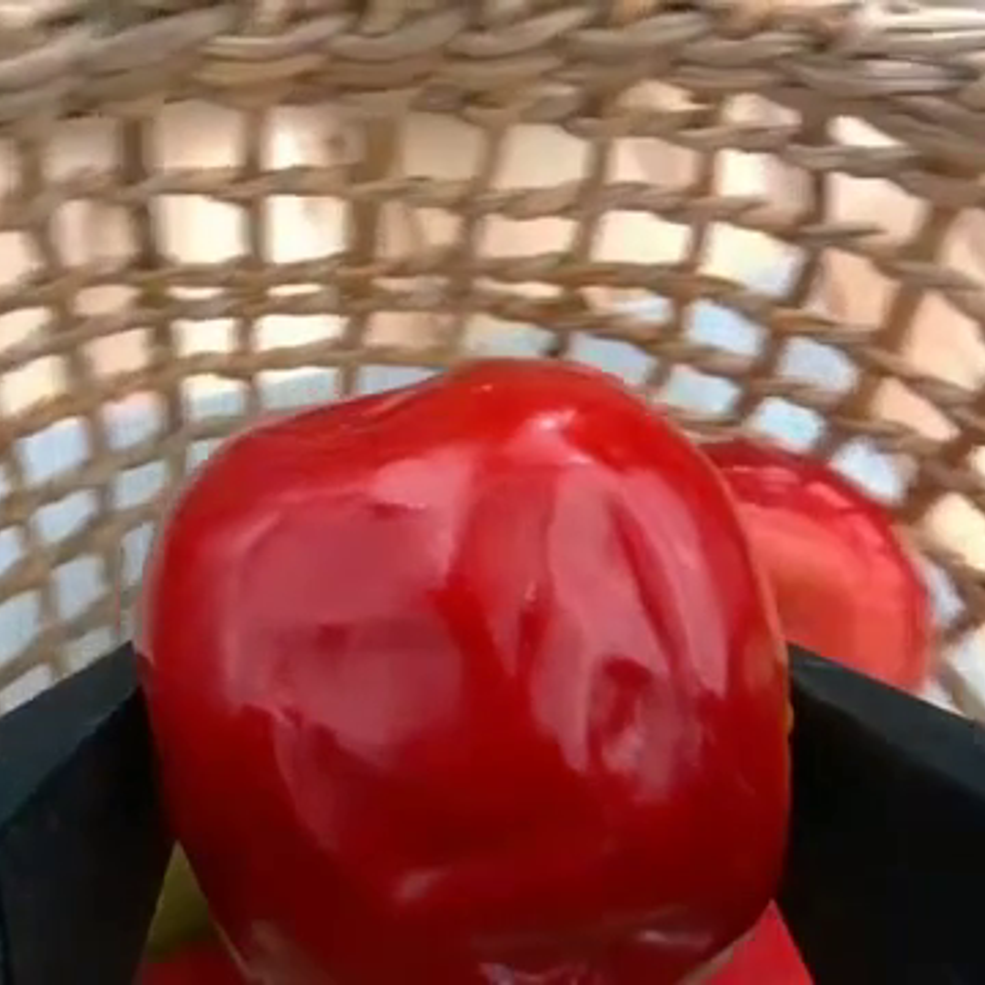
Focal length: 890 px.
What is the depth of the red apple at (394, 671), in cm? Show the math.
True size ≈ 6.1 cm
Endpoints: (140, 671), (786, 671)
Size in pixels = 786 - 140 = 646 px
Distance from the camera = focal length * true size / size in pixels = 890 * 6.1 / 646 = 8.4 cm
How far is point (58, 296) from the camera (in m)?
0.21
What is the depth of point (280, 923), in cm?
8.6
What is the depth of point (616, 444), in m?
0.09
